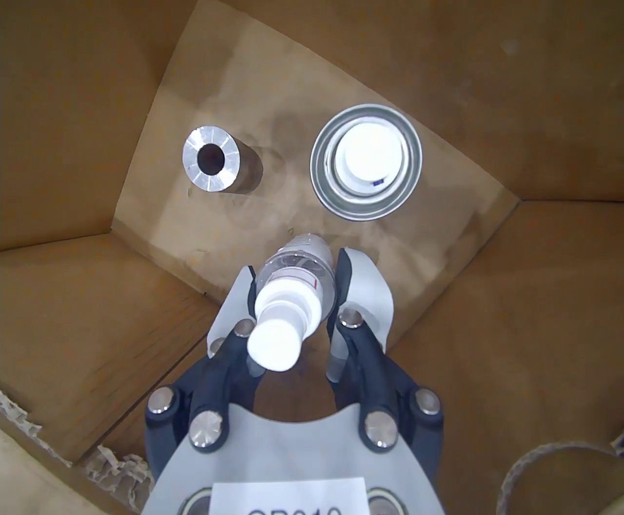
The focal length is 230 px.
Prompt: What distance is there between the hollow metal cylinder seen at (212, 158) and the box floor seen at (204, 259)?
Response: 3.9 in

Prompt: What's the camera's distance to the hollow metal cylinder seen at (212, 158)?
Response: 6.0 in

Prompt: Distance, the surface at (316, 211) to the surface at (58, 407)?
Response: 7.5 in

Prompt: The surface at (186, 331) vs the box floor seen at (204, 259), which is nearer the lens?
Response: the surface at (186, 331)

